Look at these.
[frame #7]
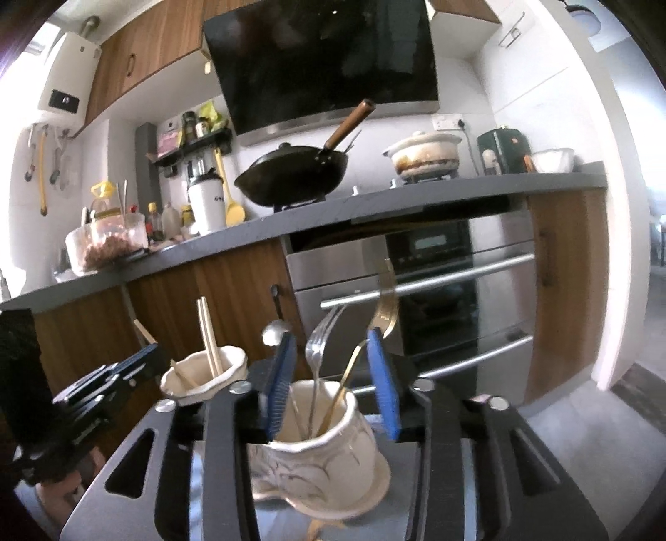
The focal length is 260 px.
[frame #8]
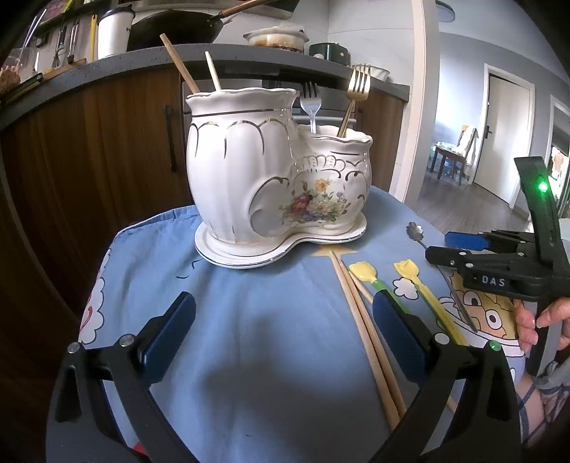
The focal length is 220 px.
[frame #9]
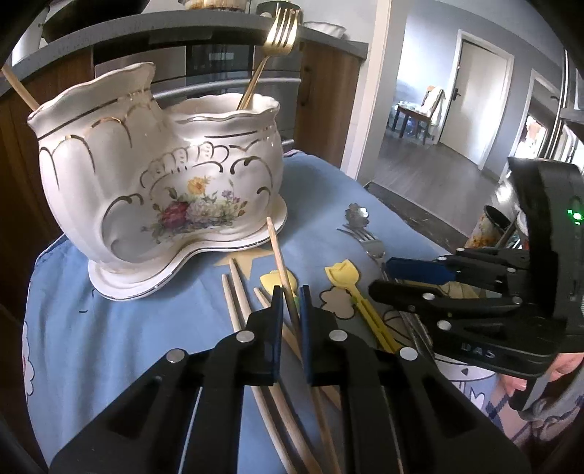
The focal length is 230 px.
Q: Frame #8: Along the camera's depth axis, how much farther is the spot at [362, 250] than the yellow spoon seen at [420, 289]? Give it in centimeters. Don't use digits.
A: Five centimetres
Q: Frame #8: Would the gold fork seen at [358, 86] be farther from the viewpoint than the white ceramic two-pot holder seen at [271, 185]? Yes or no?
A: Yes
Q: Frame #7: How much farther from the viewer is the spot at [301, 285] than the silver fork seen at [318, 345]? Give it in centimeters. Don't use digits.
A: Thirty-two centimetres
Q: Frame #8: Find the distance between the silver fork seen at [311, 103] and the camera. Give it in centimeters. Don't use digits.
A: Twenty-one centimetres
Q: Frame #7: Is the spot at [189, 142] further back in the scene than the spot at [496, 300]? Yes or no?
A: Yes
